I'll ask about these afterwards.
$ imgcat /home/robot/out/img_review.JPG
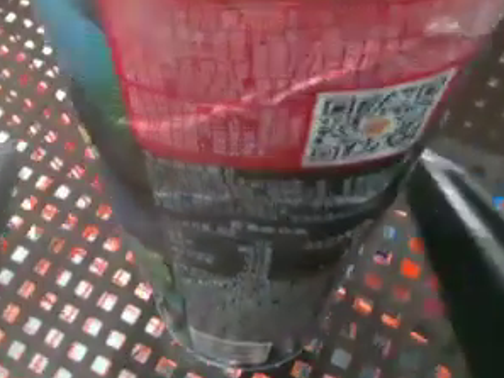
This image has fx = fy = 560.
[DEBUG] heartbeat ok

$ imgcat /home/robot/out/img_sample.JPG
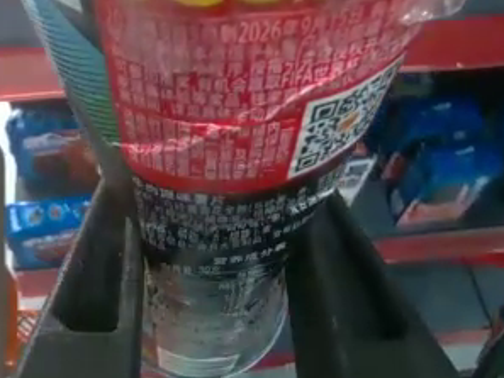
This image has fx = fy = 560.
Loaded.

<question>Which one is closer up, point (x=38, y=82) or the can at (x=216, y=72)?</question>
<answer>The nearer one is the can at (x=216, y=72).</answer>
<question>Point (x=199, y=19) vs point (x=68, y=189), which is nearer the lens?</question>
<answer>Point (x=199, y=19), I think.</answer>
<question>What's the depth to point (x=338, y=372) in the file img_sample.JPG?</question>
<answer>That's 7.6 centimeters.</answer>
